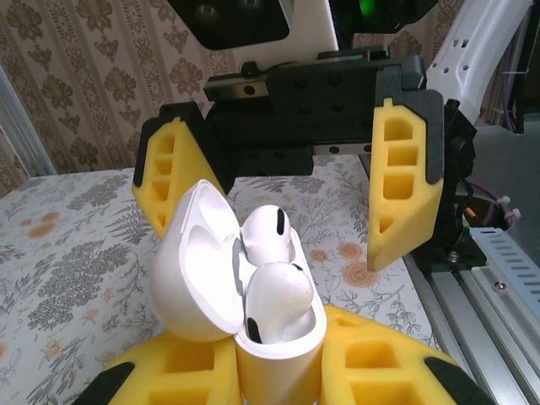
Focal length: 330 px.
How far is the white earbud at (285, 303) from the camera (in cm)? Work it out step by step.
True size ≈ 1.4 cm
Opposite edges: (245, 303), (311, 303)
Apparent size = 311 - 245 = 66 px
Distance from the camera = focal length * true size / apparent size = 330 * 1.4 / 66 = 7.0 cm
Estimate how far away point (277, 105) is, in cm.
16.5
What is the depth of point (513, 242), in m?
0.380
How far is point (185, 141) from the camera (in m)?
0.157
